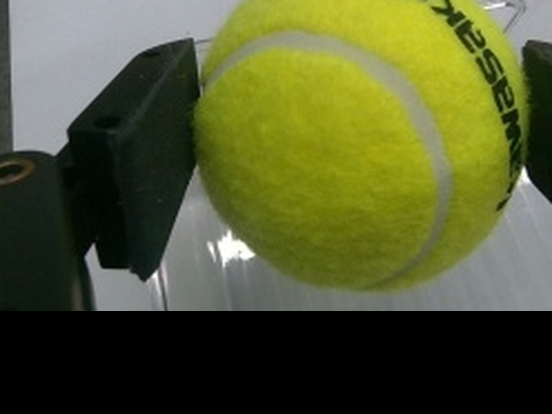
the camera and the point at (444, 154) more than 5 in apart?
Nope
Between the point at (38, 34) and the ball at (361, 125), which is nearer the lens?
The ball at (361, 125)
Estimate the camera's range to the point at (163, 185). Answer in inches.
3.6 in
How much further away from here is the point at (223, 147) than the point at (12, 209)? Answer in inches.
1.1 in
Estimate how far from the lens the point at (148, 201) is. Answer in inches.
3.3 in
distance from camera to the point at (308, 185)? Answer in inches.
3.5 in
